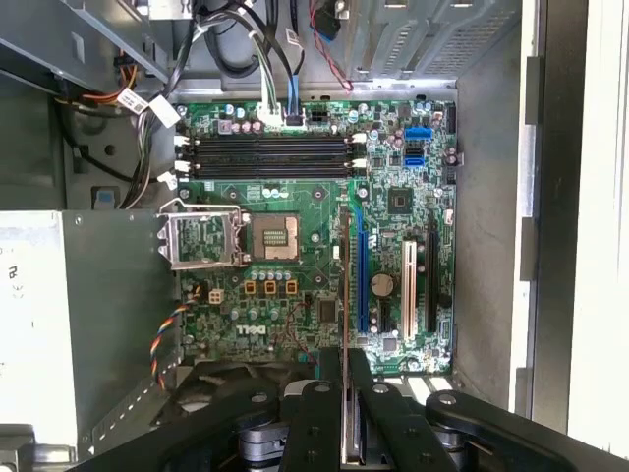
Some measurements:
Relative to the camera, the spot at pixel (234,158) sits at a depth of 33.6 cm.
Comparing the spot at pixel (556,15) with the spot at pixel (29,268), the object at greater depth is the spot at pixel (29,268).
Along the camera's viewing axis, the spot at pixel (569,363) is 19.2 cm out.
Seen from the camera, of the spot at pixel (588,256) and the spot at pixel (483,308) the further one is the spot at pixel (483,308).
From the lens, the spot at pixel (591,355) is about 19.6 cm away.
